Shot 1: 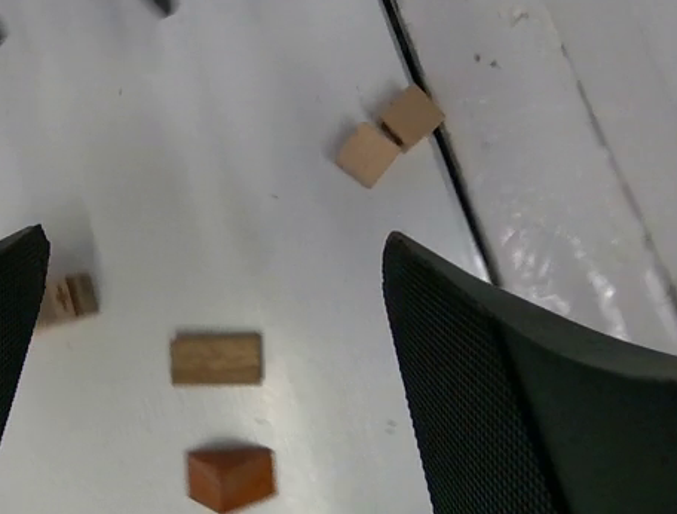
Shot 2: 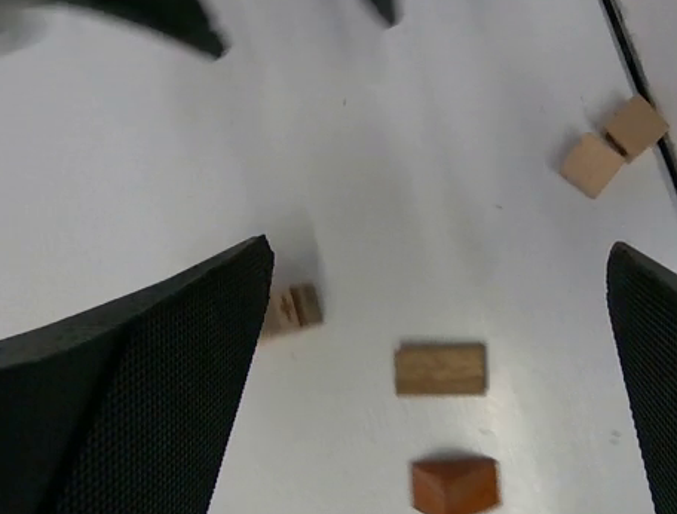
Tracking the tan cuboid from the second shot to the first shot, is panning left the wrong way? no
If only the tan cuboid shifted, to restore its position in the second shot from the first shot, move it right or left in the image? right
